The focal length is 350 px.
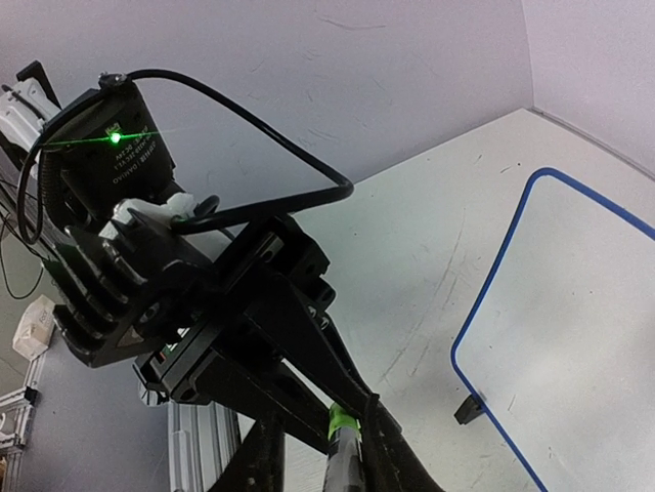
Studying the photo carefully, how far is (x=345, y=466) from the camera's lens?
3.15 inches

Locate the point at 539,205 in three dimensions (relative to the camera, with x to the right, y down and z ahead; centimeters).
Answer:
(16.5, -3.1, 22.8)

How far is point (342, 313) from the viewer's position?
45.6cm

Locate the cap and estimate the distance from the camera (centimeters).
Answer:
(344, 418), 12.2 centimeters

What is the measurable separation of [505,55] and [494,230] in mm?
415

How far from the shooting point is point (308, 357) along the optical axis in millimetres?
131

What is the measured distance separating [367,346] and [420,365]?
0.069 meters

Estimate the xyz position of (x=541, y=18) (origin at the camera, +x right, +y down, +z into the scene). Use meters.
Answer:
(0.435, -0.446, 0.495)

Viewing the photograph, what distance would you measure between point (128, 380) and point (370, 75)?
2.168ft

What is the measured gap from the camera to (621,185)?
0.409 meters

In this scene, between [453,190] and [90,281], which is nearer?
[90,281]

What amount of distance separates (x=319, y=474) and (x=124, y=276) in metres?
0.337

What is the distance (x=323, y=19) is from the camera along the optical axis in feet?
1.603

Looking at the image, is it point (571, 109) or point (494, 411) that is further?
point (571, 109)

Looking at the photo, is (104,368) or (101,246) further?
(104,368)

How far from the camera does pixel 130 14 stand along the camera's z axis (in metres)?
0.404

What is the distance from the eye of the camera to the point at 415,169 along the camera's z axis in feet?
2.049

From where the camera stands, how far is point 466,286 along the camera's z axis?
1.353 feet
